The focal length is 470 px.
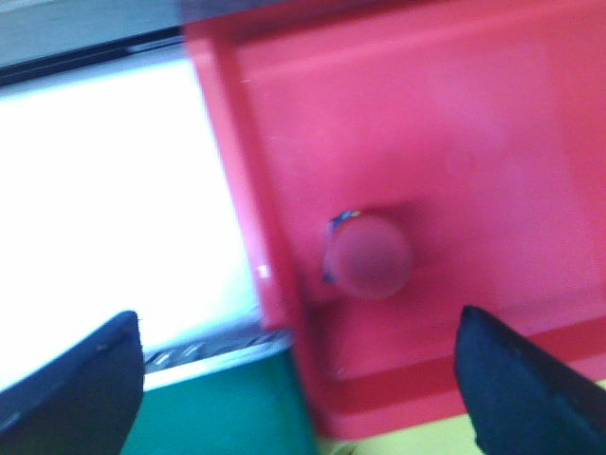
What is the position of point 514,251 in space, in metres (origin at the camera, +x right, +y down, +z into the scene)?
(0.126, 0.014, 0.281)

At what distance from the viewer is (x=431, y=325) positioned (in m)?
0.28

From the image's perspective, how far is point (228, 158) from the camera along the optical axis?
0.820 feet

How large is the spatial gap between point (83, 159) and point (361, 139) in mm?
166

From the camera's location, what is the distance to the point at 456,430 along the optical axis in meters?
0.28

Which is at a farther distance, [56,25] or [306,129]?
[306,129]

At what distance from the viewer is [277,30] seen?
0.902ft

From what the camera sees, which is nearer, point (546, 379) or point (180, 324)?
point (546, 379)

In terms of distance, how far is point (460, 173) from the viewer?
28.2cm

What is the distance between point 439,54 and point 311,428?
221 mm

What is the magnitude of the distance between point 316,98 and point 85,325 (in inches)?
7.54

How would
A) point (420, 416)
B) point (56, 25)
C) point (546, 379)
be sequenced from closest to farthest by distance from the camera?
point (546, 379), point (56, 25), point (420, 416)

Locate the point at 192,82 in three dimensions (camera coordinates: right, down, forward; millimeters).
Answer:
(-67, -88, 280)

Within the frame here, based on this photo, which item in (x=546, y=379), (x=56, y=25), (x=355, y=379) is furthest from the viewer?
(x=355, y=379)

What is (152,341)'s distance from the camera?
27.8cm

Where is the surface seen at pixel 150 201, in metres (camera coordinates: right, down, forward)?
(-0.091, -0.015, 0.279)

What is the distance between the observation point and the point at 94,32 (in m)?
0.22

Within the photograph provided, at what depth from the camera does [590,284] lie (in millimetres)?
280

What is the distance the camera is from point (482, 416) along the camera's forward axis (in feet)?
0.34

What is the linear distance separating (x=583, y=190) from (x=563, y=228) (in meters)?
0.03

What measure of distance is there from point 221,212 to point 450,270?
0.14 m

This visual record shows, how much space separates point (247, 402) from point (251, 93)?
0.554 ft

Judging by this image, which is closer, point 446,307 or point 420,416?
point 420,416
